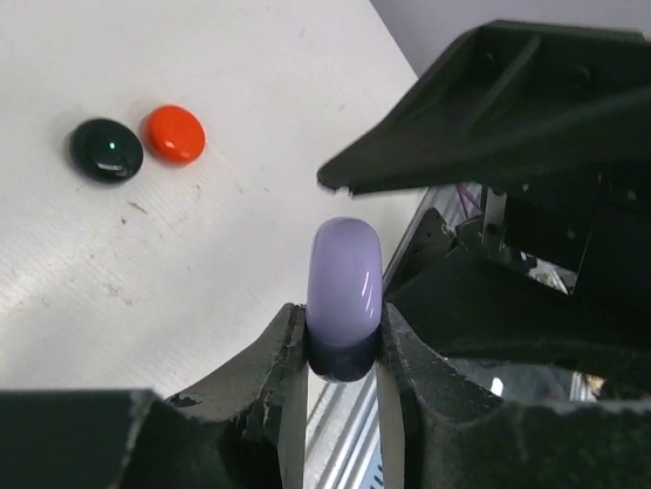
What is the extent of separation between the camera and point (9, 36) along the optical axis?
1.069 ft

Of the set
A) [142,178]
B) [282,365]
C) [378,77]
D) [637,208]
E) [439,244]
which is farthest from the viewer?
[378,77]

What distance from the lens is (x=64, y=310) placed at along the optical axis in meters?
0.307

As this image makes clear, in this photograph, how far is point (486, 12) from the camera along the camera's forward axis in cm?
63.8

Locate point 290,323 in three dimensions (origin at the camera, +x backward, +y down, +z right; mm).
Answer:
(-121, 21, -9)

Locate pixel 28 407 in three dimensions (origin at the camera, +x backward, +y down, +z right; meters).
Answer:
(-0.034, 0.012, -0.022)

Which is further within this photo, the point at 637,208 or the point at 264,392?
the point at 637,208

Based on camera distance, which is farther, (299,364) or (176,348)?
(176,348)

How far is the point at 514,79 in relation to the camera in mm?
132

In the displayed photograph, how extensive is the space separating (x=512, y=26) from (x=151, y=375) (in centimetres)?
31.2

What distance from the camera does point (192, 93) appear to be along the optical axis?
417mm

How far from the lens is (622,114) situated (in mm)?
109

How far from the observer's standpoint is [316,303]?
118mm

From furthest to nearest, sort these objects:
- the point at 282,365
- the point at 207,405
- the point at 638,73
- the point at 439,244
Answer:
the point at 439,244 → the point at 638,73 → the point at 282,365 → the point at 207,405

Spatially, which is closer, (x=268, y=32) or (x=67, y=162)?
(x=67, y=162)

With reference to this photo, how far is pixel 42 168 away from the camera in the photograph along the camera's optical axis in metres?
0.319

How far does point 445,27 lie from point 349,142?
0.903ft

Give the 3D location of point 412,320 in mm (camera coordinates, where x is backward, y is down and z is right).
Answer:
(-167, 28, 32)

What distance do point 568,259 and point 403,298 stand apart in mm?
70

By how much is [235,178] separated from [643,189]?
0.338 m

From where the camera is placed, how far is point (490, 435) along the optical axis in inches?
1.53

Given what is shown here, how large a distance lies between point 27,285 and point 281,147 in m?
0.262

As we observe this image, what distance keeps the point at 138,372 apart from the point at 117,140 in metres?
0.167
